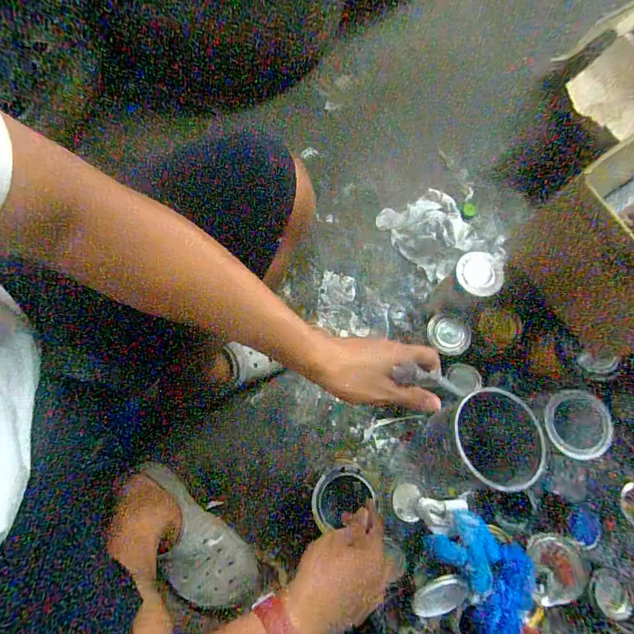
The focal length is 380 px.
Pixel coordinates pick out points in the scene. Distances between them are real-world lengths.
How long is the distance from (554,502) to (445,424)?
200 mm

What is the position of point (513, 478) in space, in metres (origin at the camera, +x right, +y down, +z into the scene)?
(0.318, 0.262, 0.622)

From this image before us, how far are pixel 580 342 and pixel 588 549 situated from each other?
12.94 inches

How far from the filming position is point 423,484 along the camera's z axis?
655 millimetres

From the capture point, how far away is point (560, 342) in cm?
63.2

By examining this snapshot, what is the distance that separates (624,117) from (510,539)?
780 millimetres

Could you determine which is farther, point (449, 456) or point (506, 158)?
point (506, 158)

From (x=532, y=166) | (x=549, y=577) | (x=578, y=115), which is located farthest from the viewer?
(x=532, y=166)

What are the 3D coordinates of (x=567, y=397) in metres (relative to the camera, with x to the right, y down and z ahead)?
(0.407, 0.131, 0.624)

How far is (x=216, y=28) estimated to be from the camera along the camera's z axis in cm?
29.8

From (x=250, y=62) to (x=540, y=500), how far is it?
2.366ft

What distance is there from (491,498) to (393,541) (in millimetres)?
170

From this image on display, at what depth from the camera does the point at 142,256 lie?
321 millimetres

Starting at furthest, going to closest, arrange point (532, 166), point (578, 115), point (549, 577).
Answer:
1. point (532, 166)
2. point (578, 115)
3. point (549, 577)

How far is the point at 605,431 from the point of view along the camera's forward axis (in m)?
0.59

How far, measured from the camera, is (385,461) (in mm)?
695

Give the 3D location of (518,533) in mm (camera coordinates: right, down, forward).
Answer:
(313, 335, 596)

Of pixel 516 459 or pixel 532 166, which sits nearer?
pixel 516 459

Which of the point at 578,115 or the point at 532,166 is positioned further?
the point at 532,166

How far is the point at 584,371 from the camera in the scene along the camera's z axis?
2.020 feet

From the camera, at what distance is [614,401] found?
59.5 centimetres

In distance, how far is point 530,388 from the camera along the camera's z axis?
25.56 inches

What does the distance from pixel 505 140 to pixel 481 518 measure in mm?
715
